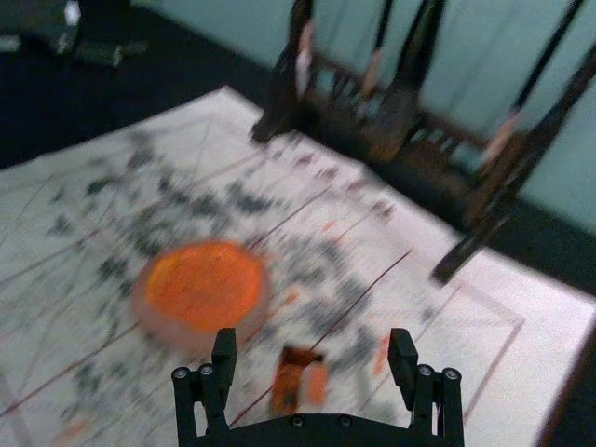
For this image, determine the depth of point (332,131). Report lengths in centimeters.
=> 45.3 centimetres
which is nearer, point (371,98) or point (74,122)
=> point (371,98)
In this picture, how far from the camera is point (297,70) (centimeters)?
=> 37.3 centimetres
Nearer to camera: point (100,178), or point (42,431)?
=> point (42,431)
how far is point (297,70) from point (100,178) in real life
Report lengths in centimeters.
=> 22.8 centimetres
I want to know how far point (565,168) is from the camera. Report lengths in centimeters.
=> 35.6 centimetres
